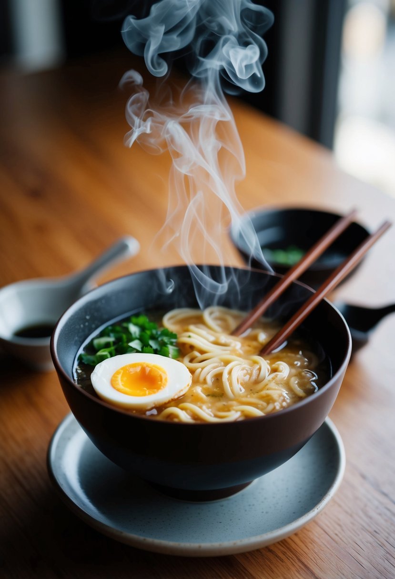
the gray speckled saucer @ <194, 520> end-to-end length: 14.6 cm
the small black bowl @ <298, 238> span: 10.3 cm
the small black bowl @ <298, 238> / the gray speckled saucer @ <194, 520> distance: 32.8 cm
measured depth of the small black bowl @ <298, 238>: 79.0 cm
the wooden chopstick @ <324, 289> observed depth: 56.9 cm
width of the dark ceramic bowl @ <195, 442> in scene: 14.3 cm
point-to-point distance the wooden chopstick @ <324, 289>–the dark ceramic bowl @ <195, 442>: 14.3 cm
